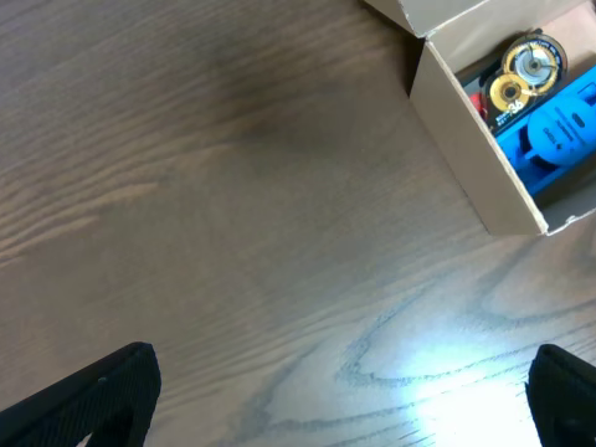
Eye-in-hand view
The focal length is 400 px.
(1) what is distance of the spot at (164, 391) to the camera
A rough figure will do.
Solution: Approximately 35 cm
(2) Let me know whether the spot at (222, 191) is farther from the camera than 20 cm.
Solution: Yep
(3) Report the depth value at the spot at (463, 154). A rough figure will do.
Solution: Approximately 27 cm
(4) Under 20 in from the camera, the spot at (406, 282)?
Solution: Yep
